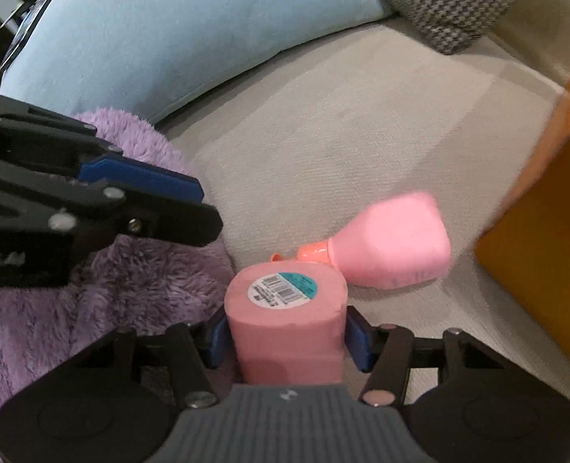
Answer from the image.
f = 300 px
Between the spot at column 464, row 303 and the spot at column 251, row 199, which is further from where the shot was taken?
The spot at column 251, row 199.
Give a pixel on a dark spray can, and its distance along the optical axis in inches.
No dark spray can in view, so I can't say.
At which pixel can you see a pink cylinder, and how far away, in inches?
column 286, row 319, 4 inches
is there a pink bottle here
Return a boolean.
True
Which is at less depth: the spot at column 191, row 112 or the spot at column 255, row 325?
The spot at column 255, row 325.
